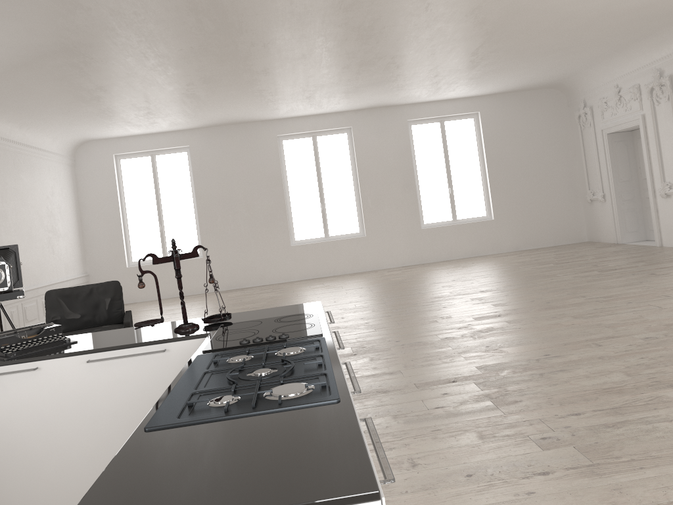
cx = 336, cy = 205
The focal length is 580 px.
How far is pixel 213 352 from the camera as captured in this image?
7.72ft

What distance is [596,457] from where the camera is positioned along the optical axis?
2.94 m

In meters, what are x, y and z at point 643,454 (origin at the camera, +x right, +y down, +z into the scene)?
(1.54, 1.24, 2.91)

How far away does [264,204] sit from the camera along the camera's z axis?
1361cm

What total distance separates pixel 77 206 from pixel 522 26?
33.4ft

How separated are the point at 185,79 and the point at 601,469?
800 cm

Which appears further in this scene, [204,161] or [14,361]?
[204,161]

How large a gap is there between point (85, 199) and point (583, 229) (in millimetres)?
11823

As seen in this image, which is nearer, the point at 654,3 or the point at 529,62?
the point at 654,3

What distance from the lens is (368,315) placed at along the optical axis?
784 cm

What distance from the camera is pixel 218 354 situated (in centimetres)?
232

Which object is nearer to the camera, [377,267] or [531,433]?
[531,433]

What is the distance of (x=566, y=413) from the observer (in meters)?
3.55

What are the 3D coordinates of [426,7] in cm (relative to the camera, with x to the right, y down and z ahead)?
(113, -247, 725)

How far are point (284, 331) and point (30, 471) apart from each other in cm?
144

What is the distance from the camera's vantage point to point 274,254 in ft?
44.6

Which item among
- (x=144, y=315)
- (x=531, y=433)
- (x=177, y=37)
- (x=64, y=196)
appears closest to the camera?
(x=531, y=433)

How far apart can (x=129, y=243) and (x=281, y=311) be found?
36.7 ft

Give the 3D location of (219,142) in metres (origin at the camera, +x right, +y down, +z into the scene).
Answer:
(-2.73, -1.49, 13.59)

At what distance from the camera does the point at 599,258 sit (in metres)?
10.6

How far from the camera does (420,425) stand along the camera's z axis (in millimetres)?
3674

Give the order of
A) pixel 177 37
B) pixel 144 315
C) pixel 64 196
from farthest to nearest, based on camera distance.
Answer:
pixel 64 196, pixel 144 315, pixel 177 37

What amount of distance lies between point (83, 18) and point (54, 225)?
22.3 ft
